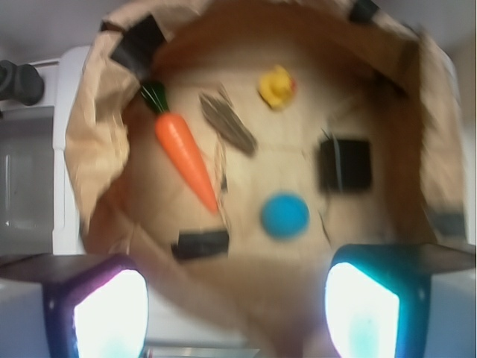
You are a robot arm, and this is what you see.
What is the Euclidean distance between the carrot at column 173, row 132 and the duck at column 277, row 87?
10.2 centimetres

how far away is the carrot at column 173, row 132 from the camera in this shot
21.6 centimetres

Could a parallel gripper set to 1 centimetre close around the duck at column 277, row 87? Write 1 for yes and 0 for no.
0

